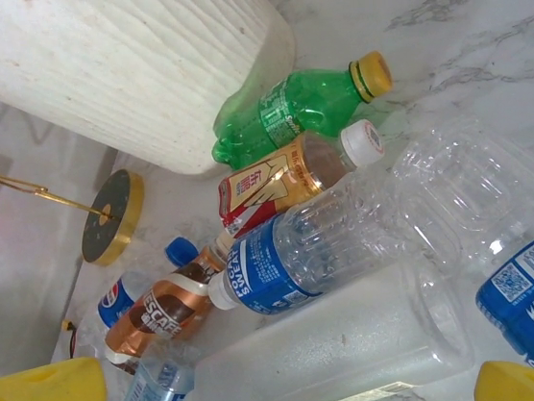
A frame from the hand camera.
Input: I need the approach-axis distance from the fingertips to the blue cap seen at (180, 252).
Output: Approximately 0.267 m
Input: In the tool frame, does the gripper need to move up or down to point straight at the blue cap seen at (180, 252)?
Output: Down
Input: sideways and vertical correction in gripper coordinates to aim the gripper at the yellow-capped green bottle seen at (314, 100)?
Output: Right 0.017 m, then up 0.045 m
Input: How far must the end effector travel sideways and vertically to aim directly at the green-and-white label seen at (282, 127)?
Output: Left 0.007 m, then up 0.025 m
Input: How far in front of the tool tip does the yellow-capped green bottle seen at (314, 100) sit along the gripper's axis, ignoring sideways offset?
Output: Approximately 0.226 m
